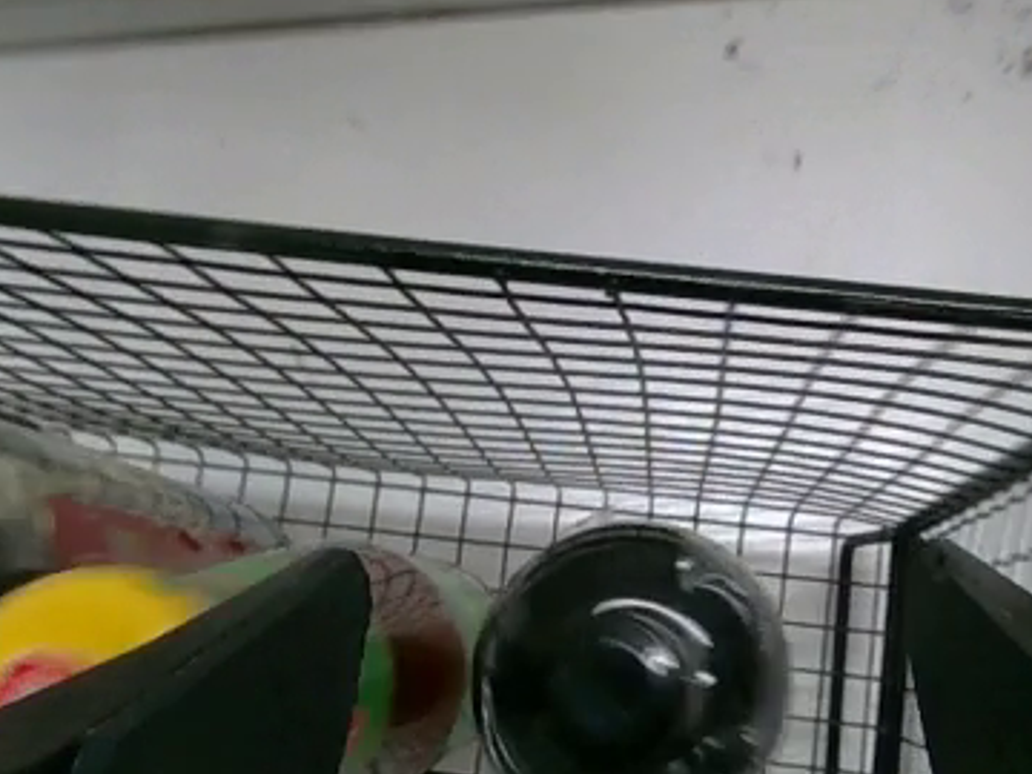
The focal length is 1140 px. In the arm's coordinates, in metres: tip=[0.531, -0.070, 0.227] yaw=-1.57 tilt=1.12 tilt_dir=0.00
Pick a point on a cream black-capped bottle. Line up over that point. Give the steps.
Cream black-capped bottle: pixel (629, 677)
Where the gripper would land: (643, 595)
Offset right in the image ≈ -0.002 m
Offset up in the image ≈ -0.013 m
Image right, in the arm's axes = (cos(yaw), sin(yaw)) = (cos(-1.57), sin(-1.57)) = (0.001, -1.000)
Image up, in the arm's axes = (-sin(yaw), cos(yaw)) = (1.000, 0.001)
Move = offset right × image right + offset up × image up = -0.002 × (0.001, -1.000) + (-0.013) × (1.000, 0.001) = (-0.013, 0.002) m
New position = tip + move = (0.531, -0.070) + (-0.013, 0.002) = (0.518, -0.068) m
Distance to move = √((-0.013)² + 0.002²) = 0.013 m
Lined up to begin with (within 0.02 m)? 0.013 < 0.02, so yes
